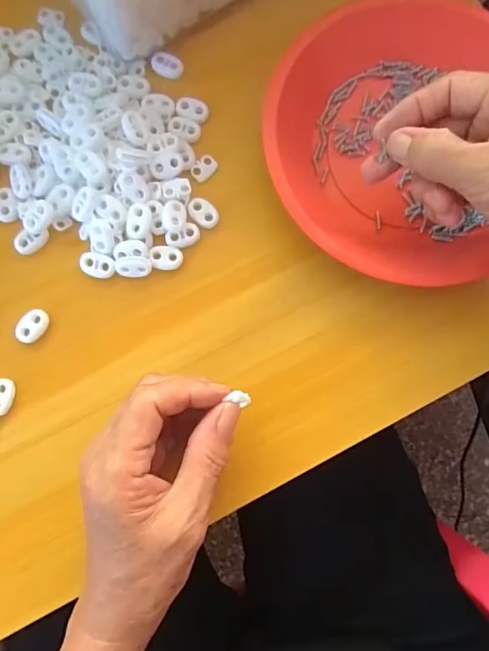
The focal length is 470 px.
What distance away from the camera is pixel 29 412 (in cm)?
29.4

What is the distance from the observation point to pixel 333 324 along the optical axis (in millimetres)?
311

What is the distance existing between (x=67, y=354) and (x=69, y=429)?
0.156 ft

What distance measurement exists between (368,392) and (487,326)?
9.2 centimetres

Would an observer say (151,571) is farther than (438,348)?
No

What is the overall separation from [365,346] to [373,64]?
198 millimetres

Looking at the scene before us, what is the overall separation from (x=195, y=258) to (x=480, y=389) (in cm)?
36.1

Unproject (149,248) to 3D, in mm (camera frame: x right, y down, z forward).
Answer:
(-61, -49, 302)

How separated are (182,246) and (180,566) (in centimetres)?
18.6

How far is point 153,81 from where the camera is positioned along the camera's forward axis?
1.050 ft

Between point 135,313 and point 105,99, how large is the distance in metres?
0.145

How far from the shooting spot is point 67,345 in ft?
0.978

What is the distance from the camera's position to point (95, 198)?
0.967ft

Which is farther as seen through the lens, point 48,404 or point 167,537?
point 48,404

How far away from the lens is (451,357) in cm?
30.6

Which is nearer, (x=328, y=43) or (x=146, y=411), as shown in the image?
(x=146, y=411)

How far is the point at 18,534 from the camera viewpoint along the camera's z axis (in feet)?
0.960

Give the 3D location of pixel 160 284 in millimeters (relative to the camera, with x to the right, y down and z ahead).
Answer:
(-54, -27, 304)

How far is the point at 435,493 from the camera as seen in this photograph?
80.5 cm

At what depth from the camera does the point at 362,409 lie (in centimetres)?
30.4

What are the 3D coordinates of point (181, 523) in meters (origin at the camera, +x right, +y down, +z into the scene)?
(-0.030, 0.094, 0.223)
